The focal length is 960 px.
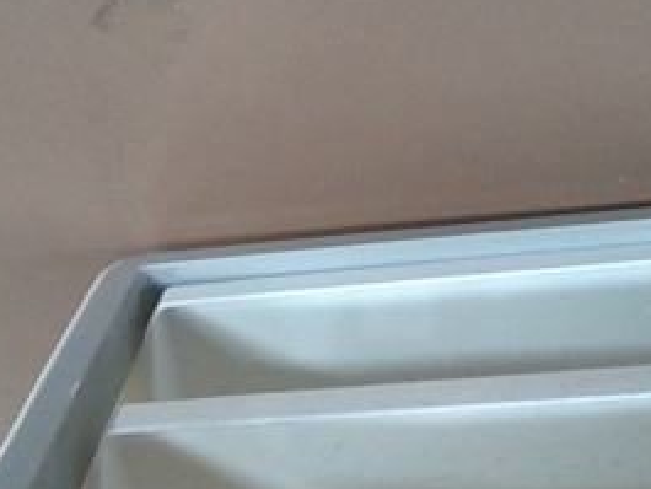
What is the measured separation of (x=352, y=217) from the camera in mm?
302

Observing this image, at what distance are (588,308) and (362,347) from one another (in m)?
0.068

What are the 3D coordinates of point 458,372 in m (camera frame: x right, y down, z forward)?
(0.041, 0.040, 0.292)

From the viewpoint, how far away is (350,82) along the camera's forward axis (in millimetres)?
285

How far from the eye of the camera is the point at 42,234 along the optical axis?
310mm

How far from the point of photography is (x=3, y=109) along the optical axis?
0.965 feet

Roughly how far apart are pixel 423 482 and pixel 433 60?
0.400ft

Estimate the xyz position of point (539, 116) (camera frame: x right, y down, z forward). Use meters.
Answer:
(0.062, -0.037, 0.286)

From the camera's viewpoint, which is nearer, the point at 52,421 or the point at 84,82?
the point at 52,421

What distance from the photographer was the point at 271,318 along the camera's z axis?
0.286m

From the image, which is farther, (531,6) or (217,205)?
(217,205)

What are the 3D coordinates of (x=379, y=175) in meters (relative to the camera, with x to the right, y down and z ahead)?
(0.016, -0.020, 0.296)

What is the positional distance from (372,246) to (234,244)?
1.86 inches

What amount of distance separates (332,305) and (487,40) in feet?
0.287

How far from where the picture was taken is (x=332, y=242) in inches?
11.59

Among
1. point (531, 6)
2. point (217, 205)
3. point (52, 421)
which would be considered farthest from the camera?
point (217, 205)

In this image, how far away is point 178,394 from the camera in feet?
0.926

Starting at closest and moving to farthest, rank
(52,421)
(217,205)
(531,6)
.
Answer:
(52,421) < (531,6) < (217,205)

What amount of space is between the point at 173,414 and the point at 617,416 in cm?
10.5

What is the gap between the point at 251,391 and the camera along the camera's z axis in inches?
11.39

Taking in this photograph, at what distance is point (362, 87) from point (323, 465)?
0.115 meters

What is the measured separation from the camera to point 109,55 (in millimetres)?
286
